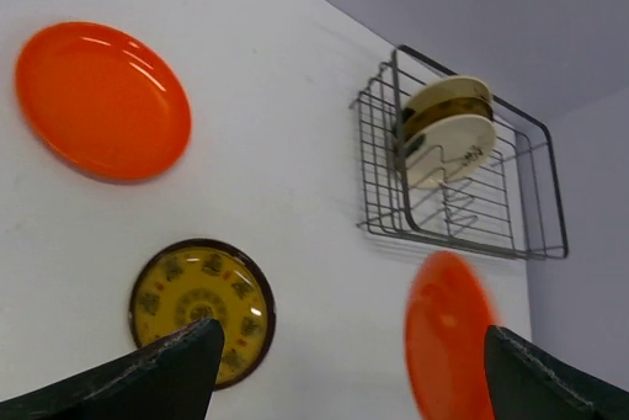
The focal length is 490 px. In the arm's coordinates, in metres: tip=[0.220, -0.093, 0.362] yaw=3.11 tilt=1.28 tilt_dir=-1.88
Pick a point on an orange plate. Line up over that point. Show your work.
Orange plate: at (102, 100)
Where the gripper would land: (73, 385)
Gap right in the image ≈ -0.022 m, after correcting for the viewing angle (in raw pixels, the point is right of the landing spot)
Gap up in the image ≈ 0.260 m
Image right, in the arm's axes = (cos(yaw), sin(yaw)) = (cos(3.11), sin(3.11)) = (-1.000, 0.032)
Image up, in the arm's axes = (-sin(yaw), cos(yaw)) = (-0.032, -1.000)
Move = gap right × image right + gap up × image up = -0.022 × (-1.000, 0.032) + 0.260 × (-0.032, -1.000) = (0.014, -0.261) m
Goal = tip + move = (0.220, -0.093) + (0.014, -0.261) = (0.234, -0.354) m
Distance to move = √(0.014² + (-0.261)²) = 0.261 m
Lined up to begin with (within 0.02 m)? 0.261 ≥ 0.02, so no
